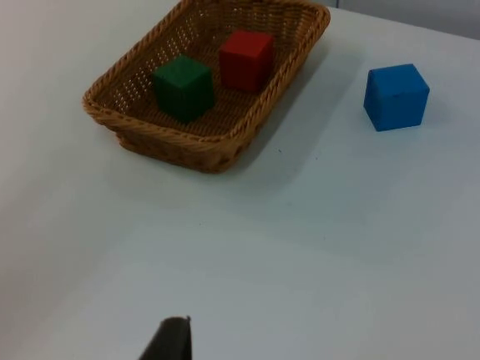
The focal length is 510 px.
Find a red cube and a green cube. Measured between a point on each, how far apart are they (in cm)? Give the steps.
Red cube: pixel (247, 53), depth ≈ 58.4 cm
Green cube: pixel (184, 81), depth ≈ 55.9 cm
Gap across the image ≈ 8.1 cm
Depth gap = 58.4 − 55.9 = 2.5 cm
Total distance = √(gap across the image² + depth gap²) = √(8.1² + 2.5²) = 8.5 cm
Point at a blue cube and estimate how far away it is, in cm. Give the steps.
Location: (397, 92)
Edges: (364, 101), (429, 92)
Span in the image = √((429 − 364)² + (101 − 92)²) = 66 px
Physical span ≈ 7.0 cm
Depth = focal length × physical span ÷ span in the image = 510 × 7.0 ÷ 66 = 54.1 cm
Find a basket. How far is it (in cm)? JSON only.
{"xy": [206, 145], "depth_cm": 48.1}
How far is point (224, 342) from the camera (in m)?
0.420
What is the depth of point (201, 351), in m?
0.417
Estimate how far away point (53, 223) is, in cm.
52.4
